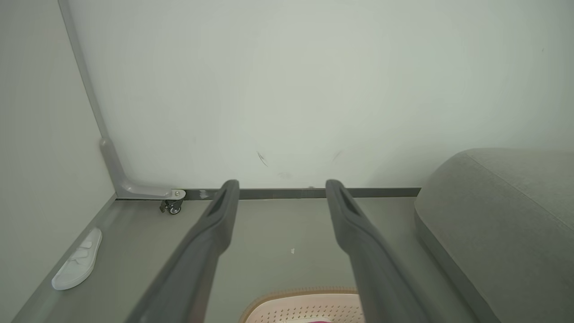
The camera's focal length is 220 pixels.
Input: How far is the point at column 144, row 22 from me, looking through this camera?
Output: 50.9 cm
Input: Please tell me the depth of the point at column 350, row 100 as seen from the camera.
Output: 66.8 cm
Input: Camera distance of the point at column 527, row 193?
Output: 40.9 cm
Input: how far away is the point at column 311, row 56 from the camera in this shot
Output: 59.1 cm
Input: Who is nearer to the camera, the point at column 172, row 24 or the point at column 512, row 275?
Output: the point at column 512, row 275
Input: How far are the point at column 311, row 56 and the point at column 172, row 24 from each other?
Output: 35.4 cm
